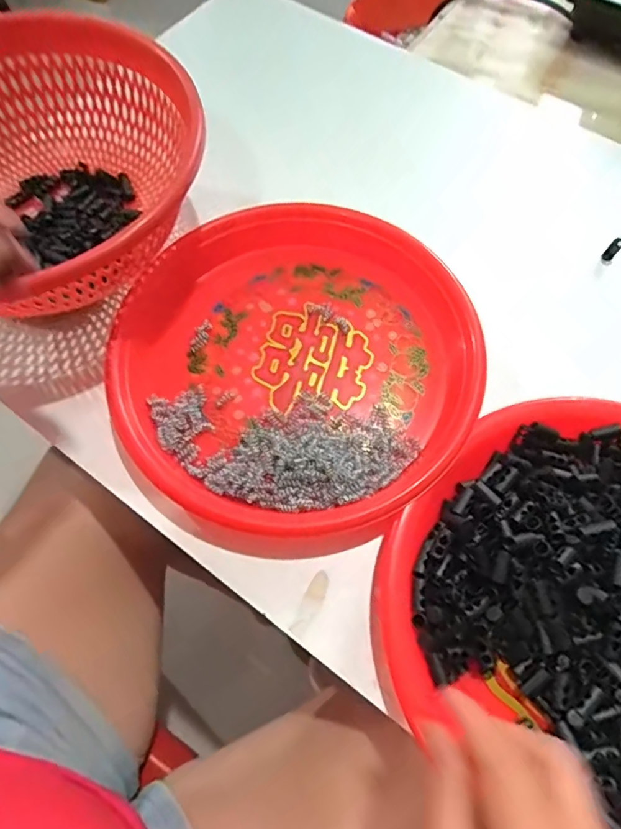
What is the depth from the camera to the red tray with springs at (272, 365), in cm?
35.9
